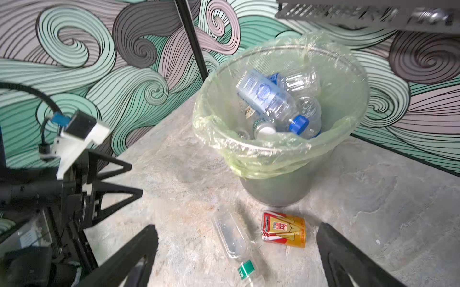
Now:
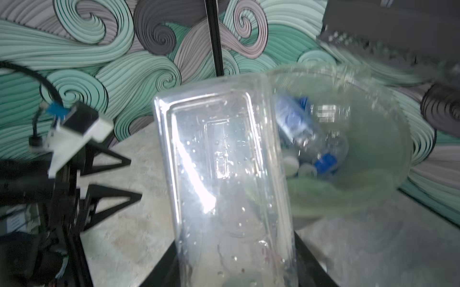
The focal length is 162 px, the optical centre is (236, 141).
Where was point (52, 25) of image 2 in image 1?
[38, 56]
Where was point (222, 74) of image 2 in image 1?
[207, 75]
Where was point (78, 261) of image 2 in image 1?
[92, 269]
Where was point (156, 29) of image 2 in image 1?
[136, 43]
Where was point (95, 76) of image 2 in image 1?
[85, 96]
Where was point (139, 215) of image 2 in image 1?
[143, 218]
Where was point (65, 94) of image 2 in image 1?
hidden
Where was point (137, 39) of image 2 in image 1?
[120, 56]
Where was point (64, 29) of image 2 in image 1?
[50, 57]
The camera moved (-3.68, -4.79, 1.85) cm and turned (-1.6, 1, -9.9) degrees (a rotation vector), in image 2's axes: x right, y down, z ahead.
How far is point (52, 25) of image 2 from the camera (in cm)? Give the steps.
Match in image 1: (38, 56)
Lens distortion: small, but non-square pixels can throw off triangulation
Depth ≈ 39.3 cm
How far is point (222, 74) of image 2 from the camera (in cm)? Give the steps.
Match in image 1: (207, 75)
Lens distortion: small
Without the rotation = (207, 75) rotated by (1.6, -1, 9.9) degrees = (216, 65)
Disparity in y = 65 − 74 = -9 px, too small to triangulate
Depth ≈ 82.1 cm
